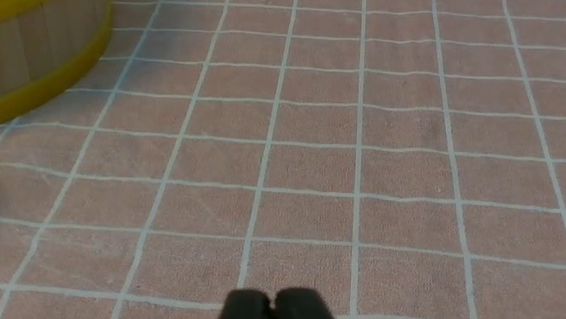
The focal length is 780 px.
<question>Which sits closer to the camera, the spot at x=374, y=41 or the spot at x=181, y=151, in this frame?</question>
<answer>spot at x=181, y=151</answer>
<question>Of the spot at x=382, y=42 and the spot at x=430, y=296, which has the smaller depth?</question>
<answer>spot at x=430, y=296</answer>
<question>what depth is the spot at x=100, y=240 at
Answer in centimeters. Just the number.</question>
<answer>35.2</answer>
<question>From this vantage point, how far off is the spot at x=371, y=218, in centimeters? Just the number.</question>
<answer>36.7</answer>
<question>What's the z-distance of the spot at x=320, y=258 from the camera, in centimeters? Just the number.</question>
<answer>34.5</answer>
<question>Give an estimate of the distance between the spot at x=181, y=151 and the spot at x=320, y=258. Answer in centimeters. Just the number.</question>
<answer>10.4</answer>
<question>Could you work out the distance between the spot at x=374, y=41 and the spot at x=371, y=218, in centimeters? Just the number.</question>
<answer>17.5</answer>
